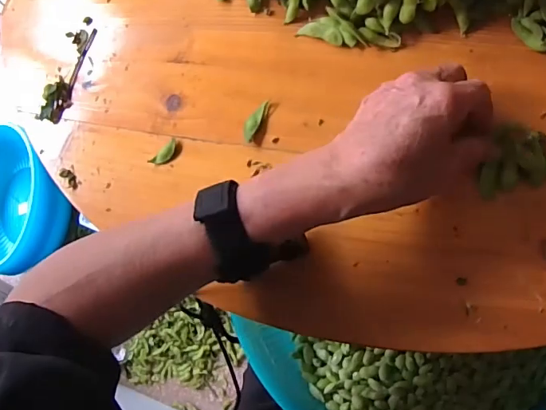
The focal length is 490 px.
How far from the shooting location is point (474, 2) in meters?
0.337

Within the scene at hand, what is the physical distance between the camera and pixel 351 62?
0.378 metres

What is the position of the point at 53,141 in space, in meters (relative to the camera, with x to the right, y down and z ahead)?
(-0.230, -0.053, 0.467)

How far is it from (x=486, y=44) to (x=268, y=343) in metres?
0.335

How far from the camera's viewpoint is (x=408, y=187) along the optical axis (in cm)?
27.2

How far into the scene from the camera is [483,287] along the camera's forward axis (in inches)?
12.55

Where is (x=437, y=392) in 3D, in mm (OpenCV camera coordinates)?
(137, 175, 406)

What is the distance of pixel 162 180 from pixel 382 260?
19.4 centimetres

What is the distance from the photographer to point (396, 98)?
0.281m

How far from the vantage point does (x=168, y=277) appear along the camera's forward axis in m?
0.279

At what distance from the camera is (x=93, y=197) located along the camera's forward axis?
1.430ft

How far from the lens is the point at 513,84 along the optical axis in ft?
1.092

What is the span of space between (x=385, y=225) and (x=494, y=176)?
0.286ft

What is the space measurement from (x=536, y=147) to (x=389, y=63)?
5.29 inches

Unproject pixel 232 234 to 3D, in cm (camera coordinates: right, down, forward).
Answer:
(-2.3, 1.7, 27.9)

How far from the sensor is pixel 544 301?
0.303 meters
